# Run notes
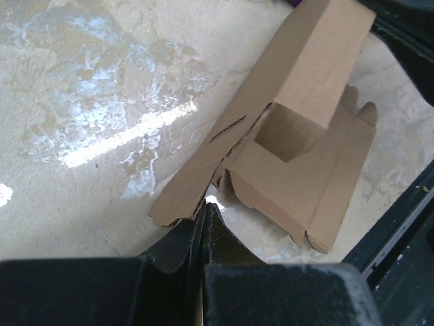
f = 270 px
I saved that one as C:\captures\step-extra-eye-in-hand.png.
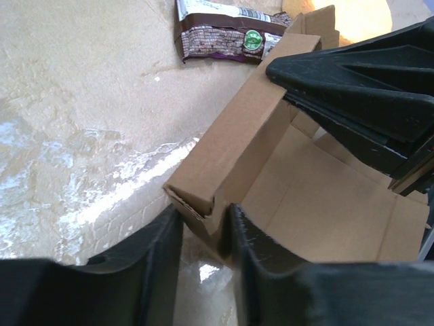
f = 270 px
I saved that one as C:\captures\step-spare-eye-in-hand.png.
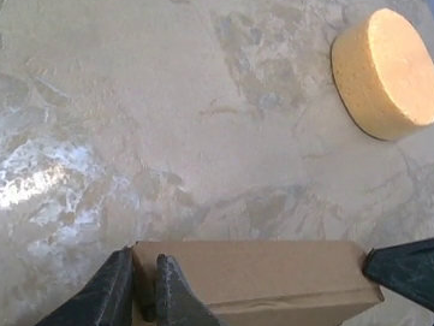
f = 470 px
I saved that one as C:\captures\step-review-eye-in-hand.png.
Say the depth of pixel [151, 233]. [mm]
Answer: 249 mm
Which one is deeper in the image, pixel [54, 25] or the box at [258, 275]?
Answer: pixel [54, 25]
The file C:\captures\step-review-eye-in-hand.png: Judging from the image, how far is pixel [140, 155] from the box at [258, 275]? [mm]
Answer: 111 mm
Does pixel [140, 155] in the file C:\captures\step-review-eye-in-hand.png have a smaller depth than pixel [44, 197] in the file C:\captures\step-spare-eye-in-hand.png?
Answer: no
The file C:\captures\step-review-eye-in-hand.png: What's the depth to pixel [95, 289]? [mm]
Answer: 107 mm
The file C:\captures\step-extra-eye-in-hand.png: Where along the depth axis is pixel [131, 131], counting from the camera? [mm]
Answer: 163 mm
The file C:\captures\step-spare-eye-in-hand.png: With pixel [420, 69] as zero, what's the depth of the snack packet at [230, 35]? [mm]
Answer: 93 mm
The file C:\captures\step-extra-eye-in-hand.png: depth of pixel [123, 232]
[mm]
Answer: 154 mm
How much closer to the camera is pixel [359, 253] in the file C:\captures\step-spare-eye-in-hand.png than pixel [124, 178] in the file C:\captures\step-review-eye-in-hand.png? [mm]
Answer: 56 mm
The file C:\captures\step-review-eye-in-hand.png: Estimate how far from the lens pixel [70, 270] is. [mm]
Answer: 213 mm
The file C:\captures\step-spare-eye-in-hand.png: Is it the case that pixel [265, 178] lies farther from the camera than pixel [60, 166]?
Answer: yes
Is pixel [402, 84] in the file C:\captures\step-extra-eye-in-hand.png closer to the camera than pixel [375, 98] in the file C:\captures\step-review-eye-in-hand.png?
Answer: yes
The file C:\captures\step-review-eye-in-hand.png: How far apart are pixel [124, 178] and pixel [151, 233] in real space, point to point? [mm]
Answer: 33 mm
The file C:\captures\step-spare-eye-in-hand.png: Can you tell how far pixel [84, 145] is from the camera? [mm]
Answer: 166 mm
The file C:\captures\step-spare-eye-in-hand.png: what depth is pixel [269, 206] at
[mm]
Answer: 197 mm
